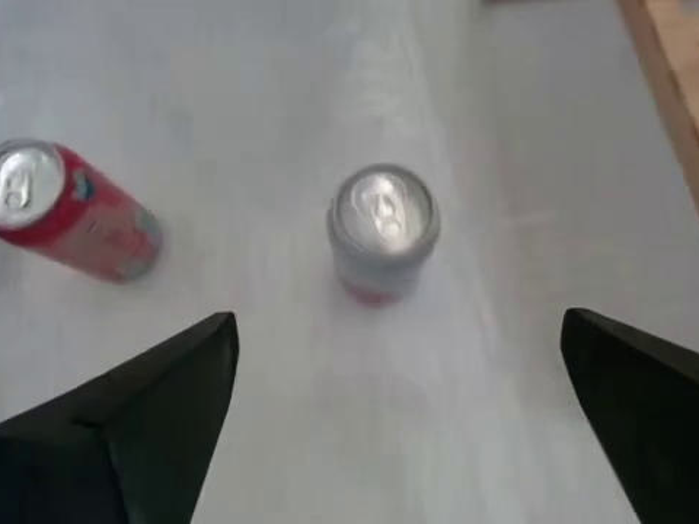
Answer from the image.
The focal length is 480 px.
### What is the forward (approach-axis) distance from the jaw tips to the red can in cm?
About 16.0 centimetres.

### How far do the fingertips need to slide left or right to match up with the red can in cm?
17.6 centimetres left.

